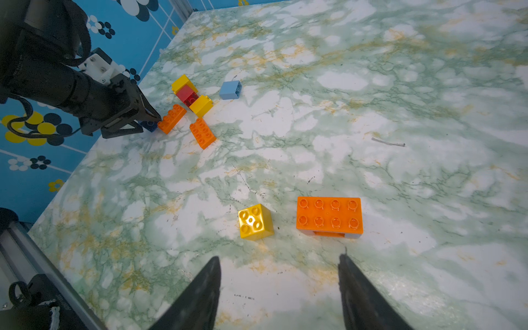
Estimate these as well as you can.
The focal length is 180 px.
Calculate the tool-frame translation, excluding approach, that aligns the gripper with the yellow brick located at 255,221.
In the gripper's own frame, pointing the fingers straight at the yellow brick located at 255,221 calls for a shift of 0.028 m to the left and 0.073 m down.
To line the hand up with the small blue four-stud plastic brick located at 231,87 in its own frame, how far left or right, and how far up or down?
Move the gripper 0.094 m to the left and 0.047 m up.
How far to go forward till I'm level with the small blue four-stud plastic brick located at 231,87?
Roughly 0.336 m.
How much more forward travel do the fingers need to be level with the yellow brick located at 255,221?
That'd be 0.108 m.
